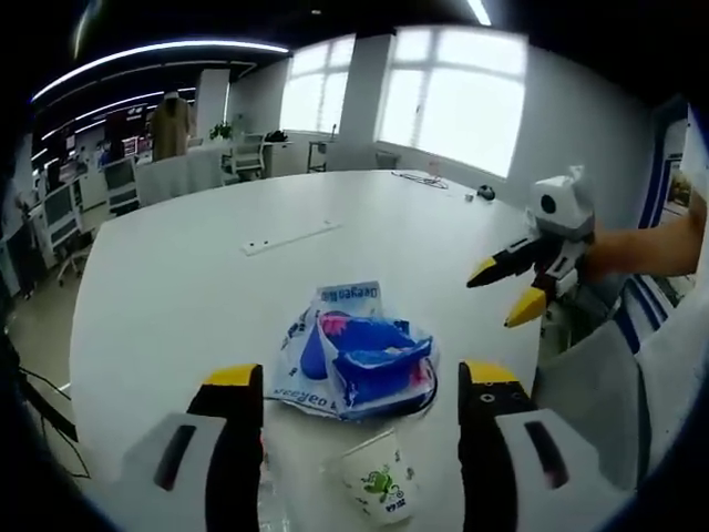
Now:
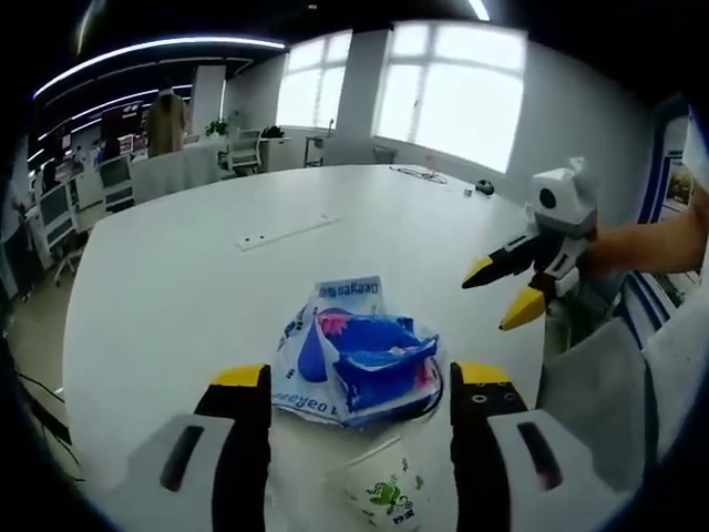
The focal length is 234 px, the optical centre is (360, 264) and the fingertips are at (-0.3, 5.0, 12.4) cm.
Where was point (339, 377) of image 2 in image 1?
[338, 373]
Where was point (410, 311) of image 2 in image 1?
[407, 315]
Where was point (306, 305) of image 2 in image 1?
[308, 308]
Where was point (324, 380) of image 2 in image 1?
[324, 378]
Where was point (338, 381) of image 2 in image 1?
[337, 377]
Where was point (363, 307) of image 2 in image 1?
[363, 310]
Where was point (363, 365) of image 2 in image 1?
[361, 363]
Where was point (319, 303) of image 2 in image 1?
[321, 306]
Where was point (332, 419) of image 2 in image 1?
[331, 413]
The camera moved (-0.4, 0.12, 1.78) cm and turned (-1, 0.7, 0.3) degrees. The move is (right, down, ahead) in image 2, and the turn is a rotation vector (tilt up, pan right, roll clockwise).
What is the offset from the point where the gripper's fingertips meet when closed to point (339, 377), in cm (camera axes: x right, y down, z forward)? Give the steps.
Same point in image 1: (338, 373)
Lens distortion: small
With the camera's turn undone = (338, 373) rotated by (1, -0.7, -0.3) degrees = (336, 368)
Parallax in y = 368 - 377 = -9 px, too small to triangulate
Depth by eye ≈ 17.4 cm
Right of the camera ≈ -1.7 cm
Down from the camera ≈ 9.2 cm
From the fingertips = (right, down, depth) - fingertips = (-1.7, 9.2, 17.4) - (-0.3, 5.0, 12.4) = (-1.4, 4.2, 5.0) cm
Between the fingers? no
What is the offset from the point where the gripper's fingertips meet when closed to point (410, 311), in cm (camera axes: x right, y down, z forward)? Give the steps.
Same point in image 1: (407, 315)
Lens distortion: small
With the camera's turn undone = (407, 315) rotated by (1, -0.7, -0.3) degrees = (404, 310)
Parallax in x = 404 - 410 = -6 px, too small to triangulate
Depth by eye ≈ 36.3 cm
Right of the camera ≈ 7.9 cm
Down from the camera ≈ 7.7 cm
From the fingertips = (right, down, depth) - fingertips = (7.9, 7.7, 36.3) - (-0.3, 5.0, 12.4) = (8.2, 2.7, 23.9) cm
Between the fingers? no
